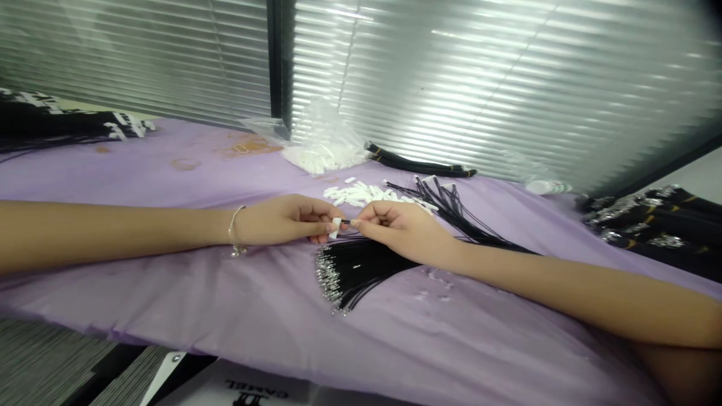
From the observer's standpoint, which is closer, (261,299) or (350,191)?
(261,299)

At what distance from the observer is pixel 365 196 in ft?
1.104

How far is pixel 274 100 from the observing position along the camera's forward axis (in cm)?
51.5

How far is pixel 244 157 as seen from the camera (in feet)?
1.284

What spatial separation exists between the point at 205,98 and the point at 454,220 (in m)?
0.834

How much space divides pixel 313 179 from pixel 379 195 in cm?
13.4

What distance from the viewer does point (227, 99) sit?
1.835 feet

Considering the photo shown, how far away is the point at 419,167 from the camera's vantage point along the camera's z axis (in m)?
0.554

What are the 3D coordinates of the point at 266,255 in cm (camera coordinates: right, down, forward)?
(-9.6, 7.0, 18.3)

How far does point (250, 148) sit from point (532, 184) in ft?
2.477

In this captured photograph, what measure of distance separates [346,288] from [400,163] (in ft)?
1.510

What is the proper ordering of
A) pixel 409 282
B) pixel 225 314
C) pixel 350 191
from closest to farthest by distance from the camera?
pixel 225 314 → pixel 409 282 → pixel 350 191

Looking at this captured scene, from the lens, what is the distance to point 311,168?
397 millimetres

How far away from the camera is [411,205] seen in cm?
19.4

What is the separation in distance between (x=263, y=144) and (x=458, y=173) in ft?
1.826

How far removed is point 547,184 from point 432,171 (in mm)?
296

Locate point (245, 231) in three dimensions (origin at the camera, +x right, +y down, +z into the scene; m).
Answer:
(-0.101, 0.033, 0.156)

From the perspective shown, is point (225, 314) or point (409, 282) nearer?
point (225, 314)

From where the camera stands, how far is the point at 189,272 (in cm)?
14.8

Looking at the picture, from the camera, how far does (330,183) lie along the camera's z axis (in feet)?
1.173

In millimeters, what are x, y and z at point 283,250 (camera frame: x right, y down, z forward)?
(-83, 67, 194)

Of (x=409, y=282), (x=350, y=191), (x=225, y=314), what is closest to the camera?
(x=225, y=314)

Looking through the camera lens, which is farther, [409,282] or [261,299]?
[409,282]
